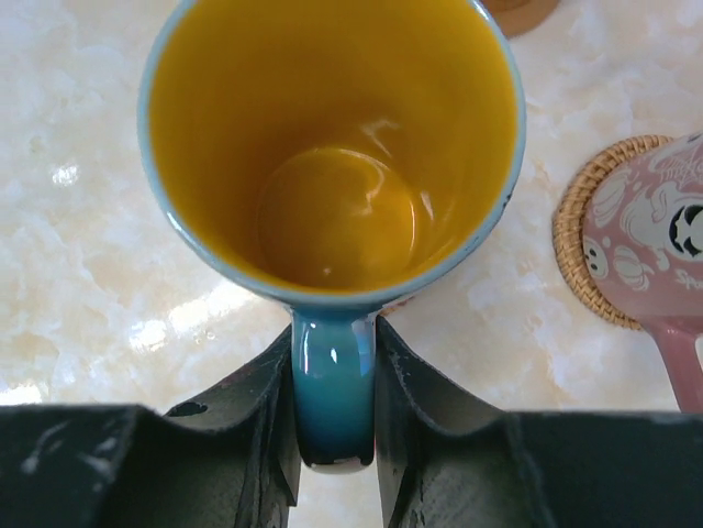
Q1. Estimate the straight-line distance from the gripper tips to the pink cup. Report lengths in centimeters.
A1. around 12.2 centimetres

